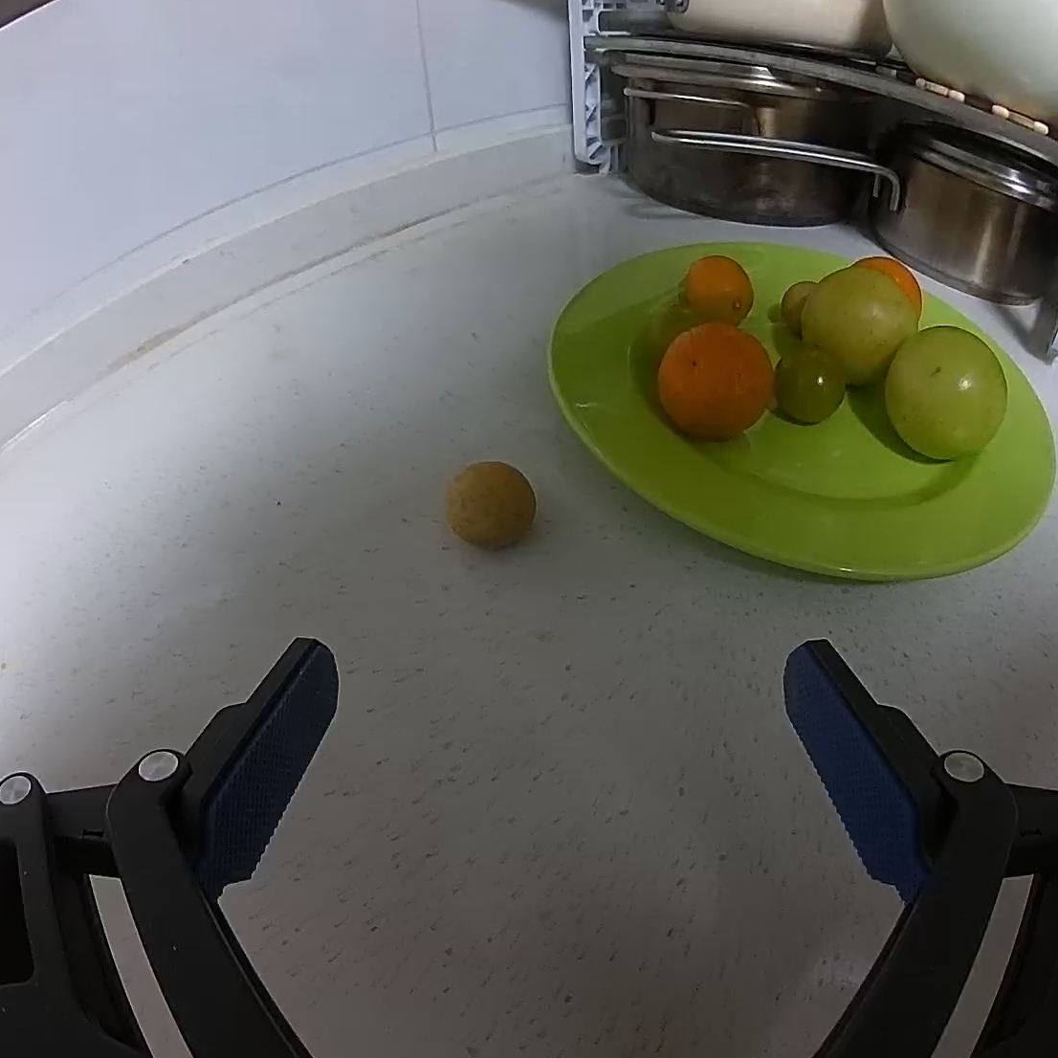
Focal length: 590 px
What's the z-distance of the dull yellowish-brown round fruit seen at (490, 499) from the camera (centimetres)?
17.4 centimetres or so.

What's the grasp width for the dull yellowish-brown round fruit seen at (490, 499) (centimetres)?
Maybe 2.7 centimetres.

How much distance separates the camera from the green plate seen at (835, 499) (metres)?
Close to 0.185 metres.

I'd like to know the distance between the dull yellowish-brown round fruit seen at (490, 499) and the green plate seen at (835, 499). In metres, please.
About 0.115 metres, straight-line.

